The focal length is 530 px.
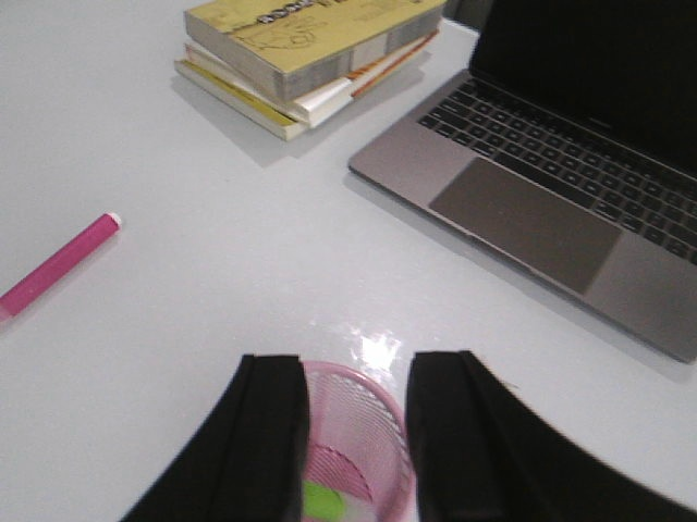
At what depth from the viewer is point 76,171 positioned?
17.44 inches

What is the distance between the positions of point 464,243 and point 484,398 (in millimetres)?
345

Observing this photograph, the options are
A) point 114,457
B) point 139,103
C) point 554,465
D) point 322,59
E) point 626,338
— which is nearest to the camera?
point 554,465

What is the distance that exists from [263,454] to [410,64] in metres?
0.564

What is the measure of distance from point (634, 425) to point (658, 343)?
6.5cm

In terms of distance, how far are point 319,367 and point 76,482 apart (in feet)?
0.532

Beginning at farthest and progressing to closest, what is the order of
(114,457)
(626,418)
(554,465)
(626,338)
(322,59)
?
(322,59) > (626,338) > (626,418) > (114,457) > (554,465)

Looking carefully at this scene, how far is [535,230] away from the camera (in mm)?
430

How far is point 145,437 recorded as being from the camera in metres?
0.313

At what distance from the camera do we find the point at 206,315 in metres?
0.367

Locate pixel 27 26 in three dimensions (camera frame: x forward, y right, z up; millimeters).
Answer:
(572, -336, 235)

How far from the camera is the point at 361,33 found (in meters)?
0.486

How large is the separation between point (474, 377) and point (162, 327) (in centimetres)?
29.8

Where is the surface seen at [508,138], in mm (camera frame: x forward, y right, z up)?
(503, 152, 103)

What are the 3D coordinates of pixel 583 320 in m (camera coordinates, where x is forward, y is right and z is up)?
(0.390, 0.172, -0.052)

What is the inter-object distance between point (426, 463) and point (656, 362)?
354mm

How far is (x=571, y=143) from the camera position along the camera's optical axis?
19.95 inches

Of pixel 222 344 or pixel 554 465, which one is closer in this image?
pixel 554 465

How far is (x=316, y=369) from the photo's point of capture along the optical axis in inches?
9.58

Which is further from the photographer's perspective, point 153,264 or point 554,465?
point 153,264

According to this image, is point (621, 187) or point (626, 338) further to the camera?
point (621, 187)

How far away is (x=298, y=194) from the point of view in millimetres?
448

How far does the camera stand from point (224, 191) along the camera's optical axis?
443 millimetres
